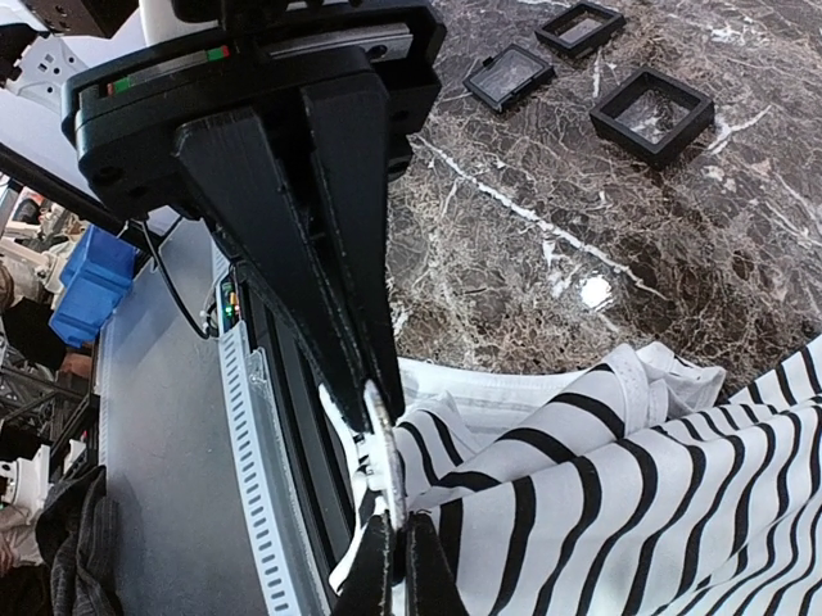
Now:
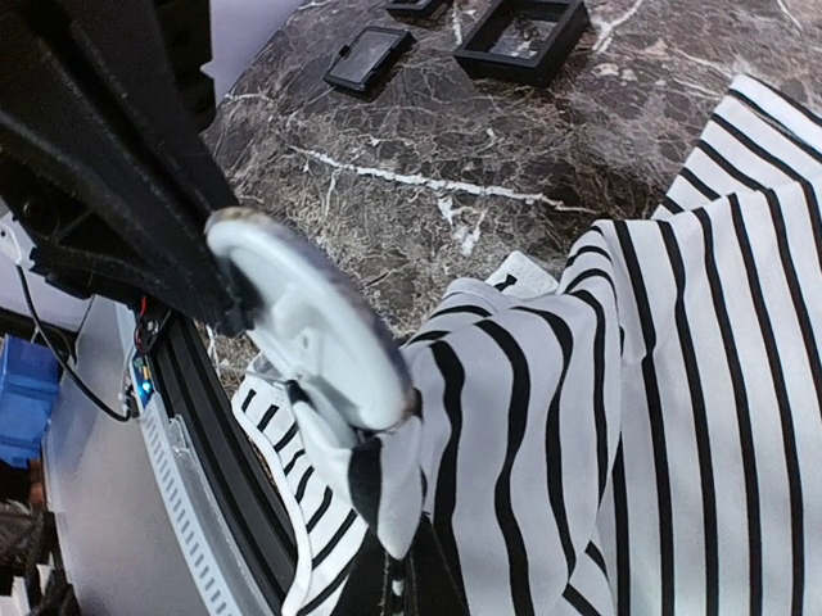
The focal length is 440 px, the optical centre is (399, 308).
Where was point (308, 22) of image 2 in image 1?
[454, 12]
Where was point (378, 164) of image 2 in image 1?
[498, 187]
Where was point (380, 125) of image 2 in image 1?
[508, 150]
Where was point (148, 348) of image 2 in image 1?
[240, 280]
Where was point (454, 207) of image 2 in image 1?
[555, 252]
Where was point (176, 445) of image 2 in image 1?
[254, 374]
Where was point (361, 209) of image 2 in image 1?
[475, 224]
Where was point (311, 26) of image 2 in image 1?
[456, 18]
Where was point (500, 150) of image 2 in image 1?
[605, 215]
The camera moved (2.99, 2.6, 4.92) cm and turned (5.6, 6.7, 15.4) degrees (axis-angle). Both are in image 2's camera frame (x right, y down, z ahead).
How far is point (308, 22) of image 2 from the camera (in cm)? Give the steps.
Same point in image 1: (454, 12)
Lens distortion: too large to triangulate
Estimated depth ≈ 46.3 cm
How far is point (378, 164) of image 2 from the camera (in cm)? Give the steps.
Same point in image 1: (498, 187)
Lens distortion: small
Corrected for the turn = (498, 187) rotated by (-5.6, -6.7, -15.4) degrees = (416, 219)
Parallax in y = 219 − 164 = 55 px
Pixels from centre = 219 − 308 = -89 px
Depth = (focal length × move down − pixels from centre × move ahead) ÷ parallax = (440 × 2.6 − (-89) × 4.92) ÷ 55 = (1144 − (-437.88)) ÷ 55 = 1581.88 ÷ 55 = 28.8 cm
